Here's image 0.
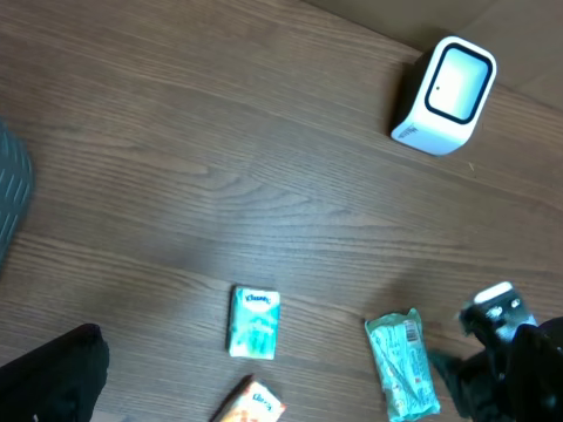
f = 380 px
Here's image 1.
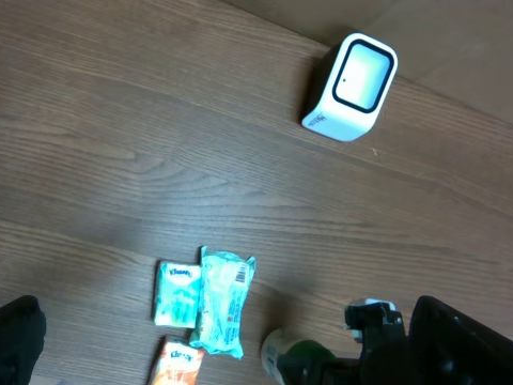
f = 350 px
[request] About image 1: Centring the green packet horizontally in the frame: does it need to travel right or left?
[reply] right
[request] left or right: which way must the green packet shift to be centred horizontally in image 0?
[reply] left
